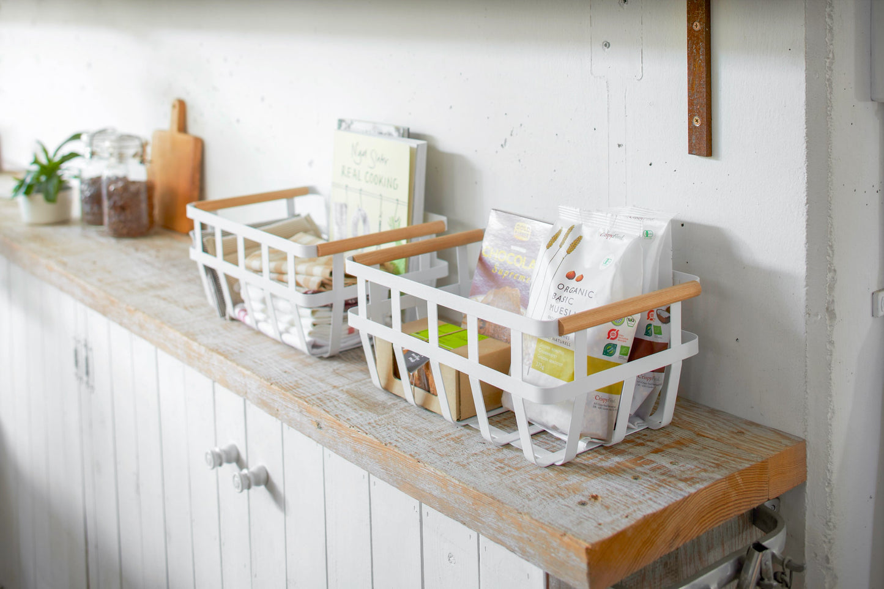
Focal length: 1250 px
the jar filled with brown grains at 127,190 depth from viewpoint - 217 centimeters
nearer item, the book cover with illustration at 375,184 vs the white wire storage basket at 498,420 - the white wire storage basket
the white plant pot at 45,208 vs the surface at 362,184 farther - the white plant pot at 45,208
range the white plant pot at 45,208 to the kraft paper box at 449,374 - 120 centimeters
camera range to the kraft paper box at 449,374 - 138 centimeters
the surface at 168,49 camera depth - 218 centimeters
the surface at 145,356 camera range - 180 centimeters
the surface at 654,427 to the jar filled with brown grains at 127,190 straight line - 116 centimeters
